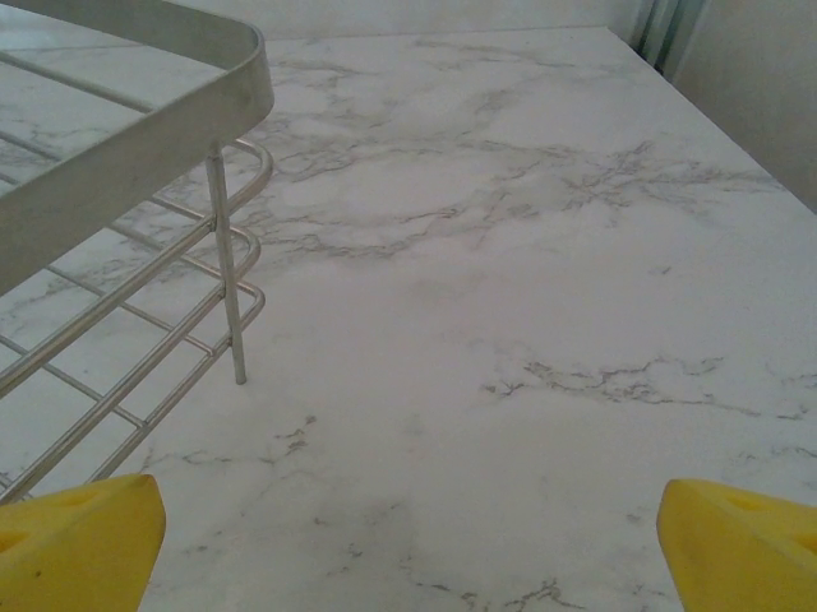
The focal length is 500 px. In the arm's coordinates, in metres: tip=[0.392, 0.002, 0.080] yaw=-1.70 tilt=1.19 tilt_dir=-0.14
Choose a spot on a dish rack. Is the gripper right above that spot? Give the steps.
Dish rack: at (52, 211)
Where the gripper would land: (408, 597)
Error right in the image ≈ -0.058 m
Error up in the image ≈ 0.029 m
Image right, in the arm's axes = (cos(yaw), sin(yaw)) = (cos(-1.70), sin(-1.70)) = (-0.129, -0.992)
Image up, in the arm's axes = (-sin(yaw), cos(yaw)) = (0.992, -0.129)
Move = error right * image right + error up * image up = -0.058 * (-0.129, -0.992) + 0.029 * (0.992, -0.129) = (0.036, 0.054) m
New position = tip + move = (0.392, 0.002) + (0.036, 0.054) = (0.428, 0.056) m
Distance to move = sqrt(0.036^2 + 0.054^2) = 0.065 m
Lined up (within 0.02 m)? 0.065 >= 0.02, so no
